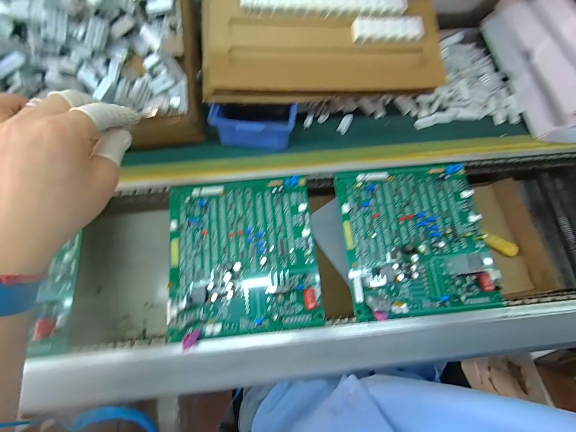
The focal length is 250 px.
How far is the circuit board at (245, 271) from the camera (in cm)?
30.0
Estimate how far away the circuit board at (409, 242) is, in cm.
30.4
